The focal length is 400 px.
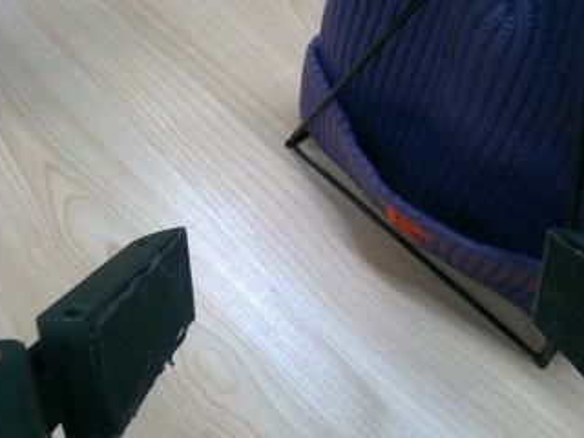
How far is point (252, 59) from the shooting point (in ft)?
0.994

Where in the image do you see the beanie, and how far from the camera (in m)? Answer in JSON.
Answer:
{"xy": [491, 117], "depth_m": 0.147}

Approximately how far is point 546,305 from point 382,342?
0.396 ft

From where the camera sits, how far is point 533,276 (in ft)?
0.515

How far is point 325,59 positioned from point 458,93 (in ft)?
0.270

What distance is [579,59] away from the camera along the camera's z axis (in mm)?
116

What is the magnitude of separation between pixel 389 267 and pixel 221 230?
0.095 metres

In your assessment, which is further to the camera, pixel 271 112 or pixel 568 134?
pixel 271 112

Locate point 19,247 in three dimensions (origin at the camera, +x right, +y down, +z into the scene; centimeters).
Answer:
(-14.1, 1.5, 21.8)

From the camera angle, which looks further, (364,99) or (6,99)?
(6,99)

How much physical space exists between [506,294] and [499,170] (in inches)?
2.63

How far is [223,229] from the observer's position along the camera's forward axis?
0.225 metres

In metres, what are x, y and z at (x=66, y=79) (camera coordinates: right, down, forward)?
(-0.154, -0.096, 0.286)

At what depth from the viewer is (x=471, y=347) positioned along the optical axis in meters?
0.190

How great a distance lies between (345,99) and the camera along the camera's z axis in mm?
205

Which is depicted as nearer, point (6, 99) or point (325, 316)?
point (325, 316)

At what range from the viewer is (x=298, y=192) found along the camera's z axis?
0.784ft

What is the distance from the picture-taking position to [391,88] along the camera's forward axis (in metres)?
0.181
